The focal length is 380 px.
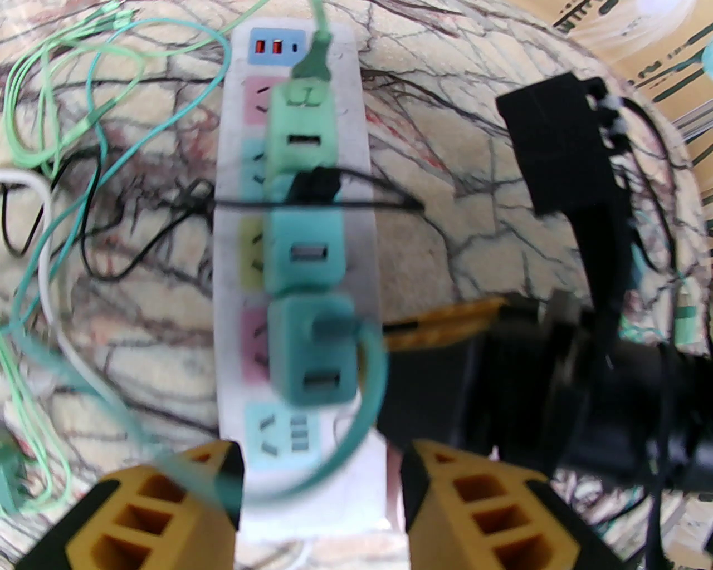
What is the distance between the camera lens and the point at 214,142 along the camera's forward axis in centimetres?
20.1

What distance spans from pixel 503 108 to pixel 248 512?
0.196 meters

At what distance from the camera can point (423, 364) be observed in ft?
0.389

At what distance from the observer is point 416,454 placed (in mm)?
80

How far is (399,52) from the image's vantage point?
0.242m

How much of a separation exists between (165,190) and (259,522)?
0.183 metres

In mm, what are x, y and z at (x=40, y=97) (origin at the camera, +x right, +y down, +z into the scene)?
(-207, -129, 181)

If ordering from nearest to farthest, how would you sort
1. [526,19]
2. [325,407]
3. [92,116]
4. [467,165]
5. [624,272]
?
[624,272] < [325,407] < [92,116] < [467,165] < [526,19]

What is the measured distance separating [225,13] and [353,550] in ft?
1.248

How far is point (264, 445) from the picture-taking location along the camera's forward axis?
0.153m

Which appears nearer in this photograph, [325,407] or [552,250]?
[325,407]

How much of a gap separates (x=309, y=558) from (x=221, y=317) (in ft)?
0.516

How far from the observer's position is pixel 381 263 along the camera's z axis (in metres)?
0.210

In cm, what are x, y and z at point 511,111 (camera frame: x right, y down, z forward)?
(5.8, -5.1, 9.6)

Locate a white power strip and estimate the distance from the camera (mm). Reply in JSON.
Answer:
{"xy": [362, 250], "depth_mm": 186}

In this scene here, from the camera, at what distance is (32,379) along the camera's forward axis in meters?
0.156

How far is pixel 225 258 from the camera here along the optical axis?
0.540ft
